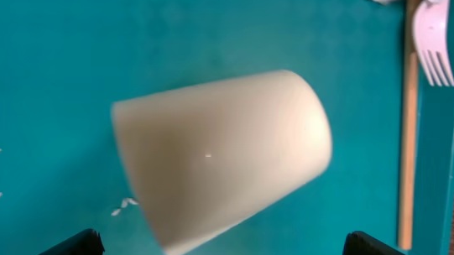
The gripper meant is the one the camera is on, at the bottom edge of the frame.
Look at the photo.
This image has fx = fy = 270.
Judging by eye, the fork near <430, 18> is 16 cm from the camera.
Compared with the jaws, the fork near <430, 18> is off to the right.
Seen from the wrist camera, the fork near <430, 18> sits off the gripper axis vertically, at 7 cm up.
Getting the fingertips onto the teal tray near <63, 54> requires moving 10 cm to the left, 5 cm up and 10 cm forward.
